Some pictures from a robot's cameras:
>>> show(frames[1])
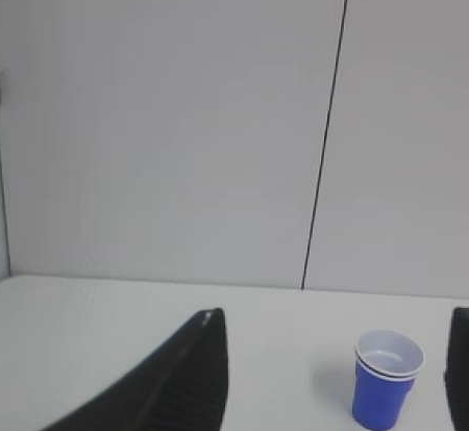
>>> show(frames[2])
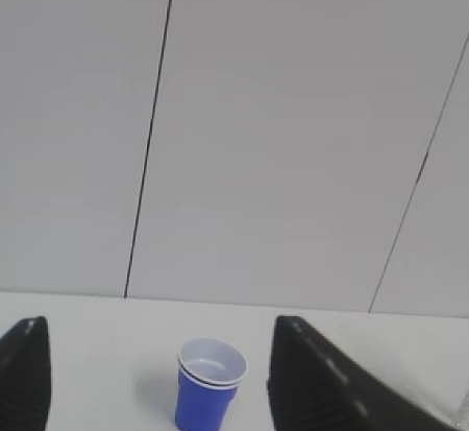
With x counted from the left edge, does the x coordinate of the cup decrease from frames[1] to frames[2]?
yes
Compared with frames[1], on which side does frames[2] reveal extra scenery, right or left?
right
